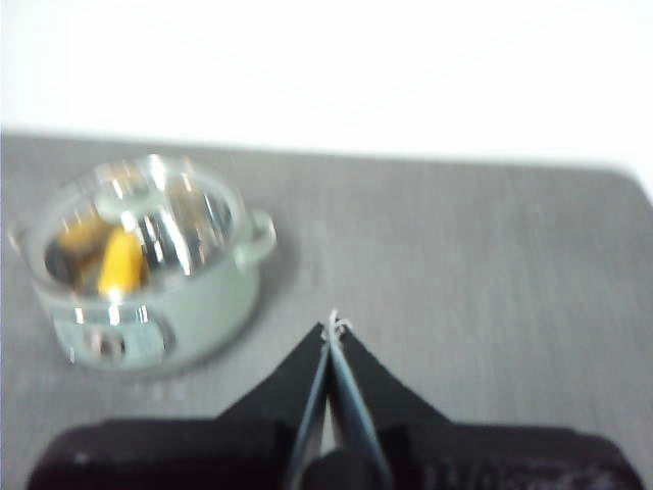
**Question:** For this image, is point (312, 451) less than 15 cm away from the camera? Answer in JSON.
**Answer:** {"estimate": true}

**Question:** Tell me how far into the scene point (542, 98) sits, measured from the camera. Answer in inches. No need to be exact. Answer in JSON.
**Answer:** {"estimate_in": 31}

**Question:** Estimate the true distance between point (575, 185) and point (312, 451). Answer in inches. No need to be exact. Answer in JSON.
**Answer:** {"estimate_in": 33}

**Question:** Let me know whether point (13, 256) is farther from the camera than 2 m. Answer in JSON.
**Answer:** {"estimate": false}

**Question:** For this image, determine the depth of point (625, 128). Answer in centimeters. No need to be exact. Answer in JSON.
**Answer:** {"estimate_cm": 80}

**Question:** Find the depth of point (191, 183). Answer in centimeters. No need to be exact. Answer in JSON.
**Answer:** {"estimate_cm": 58}

